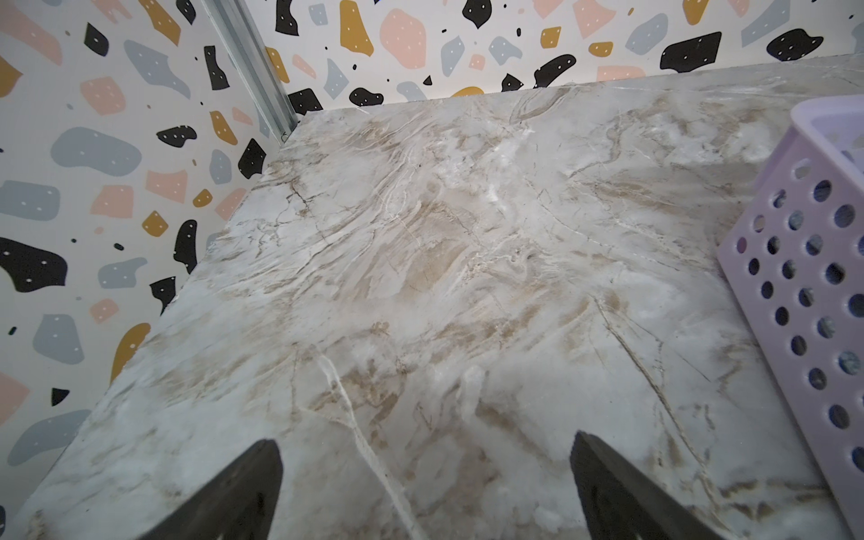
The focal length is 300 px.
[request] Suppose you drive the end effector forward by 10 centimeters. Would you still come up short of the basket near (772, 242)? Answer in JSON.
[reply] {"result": false}
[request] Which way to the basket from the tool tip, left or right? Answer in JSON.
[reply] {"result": "right"}
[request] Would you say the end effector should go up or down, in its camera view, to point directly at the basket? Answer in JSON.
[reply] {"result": "up"}
